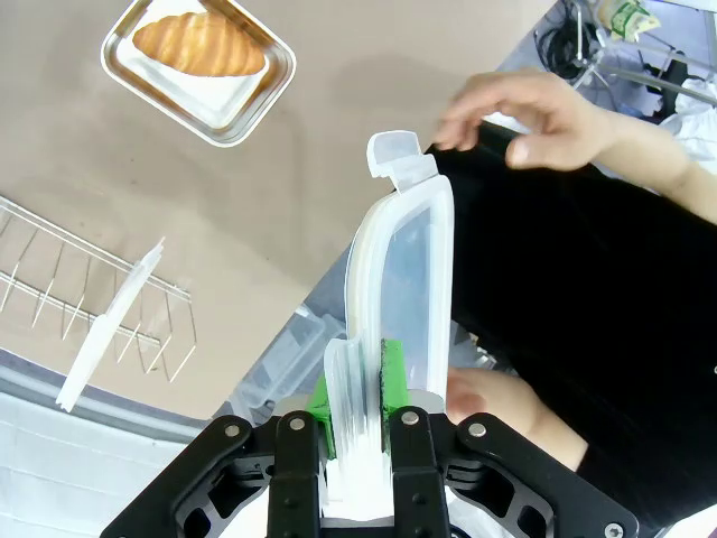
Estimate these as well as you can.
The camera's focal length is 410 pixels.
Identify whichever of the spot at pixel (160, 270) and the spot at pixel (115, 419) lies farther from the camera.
Checking the spot at pixel (160, 270) against the spot at pixel (115, 419), the farther from the camera turns out to be the spot at pixel (115, 419).

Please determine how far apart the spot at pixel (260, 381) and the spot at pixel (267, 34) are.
The estimated distance from the spot at pixel (267, 34) to the spot at pixel (260, 381) is 166.6 centimeters.

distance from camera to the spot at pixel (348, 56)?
The spot at pixel (348, 56) is at a depth of 45.4 centimeters.

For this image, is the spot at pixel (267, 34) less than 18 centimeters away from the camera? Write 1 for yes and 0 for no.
0

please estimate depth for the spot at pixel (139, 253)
The spot at pixel (139, 253) has a depth from the camera of 45.1 centimeters.

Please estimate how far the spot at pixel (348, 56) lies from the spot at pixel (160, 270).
The straight-line distance between the spot at pixel (348, 56) and the spot at pixel (160, 270) is 35.7 centimeters.

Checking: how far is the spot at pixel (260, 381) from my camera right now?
Looking through the camera, the spot at pixel (260, 381) is about 180.6 centimeters away.

